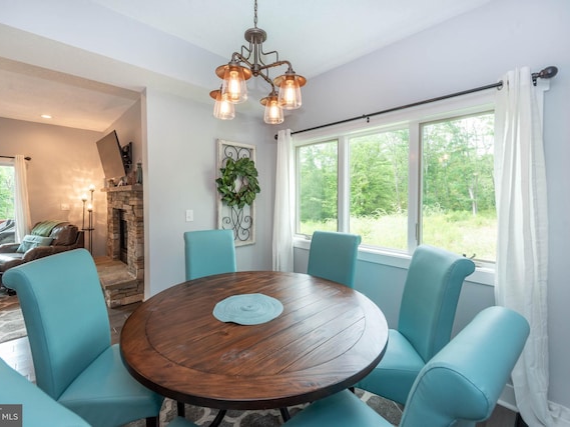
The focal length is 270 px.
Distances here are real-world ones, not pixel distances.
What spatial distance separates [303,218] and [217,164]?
1.22 m

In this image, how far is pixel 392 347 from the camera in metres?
1.45

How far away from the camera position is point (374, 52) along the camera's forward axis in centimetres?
245

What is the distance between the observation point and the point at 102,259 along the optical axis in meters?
4.40

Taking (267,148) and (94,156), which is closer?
(267,148)

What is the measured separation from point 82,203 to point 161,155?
3765 mm

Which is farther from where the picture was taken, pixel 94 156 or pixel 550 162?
pixel 94 156

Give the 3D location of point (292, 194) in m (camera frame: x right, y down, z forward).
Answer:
(0.08, -0.23, 3.18)

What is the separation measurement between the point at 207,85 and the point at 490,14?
2.21 meters

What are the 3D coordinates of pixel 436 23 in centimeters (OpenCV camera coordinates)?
(114, -145, 208)

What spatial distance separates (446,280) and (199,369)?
1.17m

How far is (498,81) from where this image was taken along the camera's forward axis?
1.79 m

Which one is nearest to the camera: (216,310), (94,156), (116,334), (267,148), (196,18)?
(216,310)

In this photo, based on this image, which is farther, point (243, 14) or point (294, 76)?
point (243, 14)

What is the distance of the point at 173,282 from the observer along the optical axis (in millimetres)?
2724

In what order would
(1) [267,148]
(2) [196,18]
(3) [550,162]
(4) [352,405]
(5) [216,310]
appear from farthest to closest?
1. (1) [267,148]
2. (2) [196,18]
3. (3) [550,162]
4. (5) [216,310]
5. (4) [352,405]

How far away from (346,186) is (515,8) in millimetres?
1693

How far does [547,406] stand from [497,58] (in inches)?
85.7

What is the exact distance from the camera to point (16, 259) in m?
3.51

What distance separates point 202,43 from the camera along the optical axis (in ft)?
7.82

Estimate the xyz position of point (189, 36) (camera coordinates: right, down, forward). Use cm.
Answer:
(-83, -154, 228)

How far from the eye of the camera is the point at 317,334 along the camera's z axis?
3.70 ft

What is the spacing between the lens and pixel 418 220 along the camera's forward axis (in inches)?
90.7
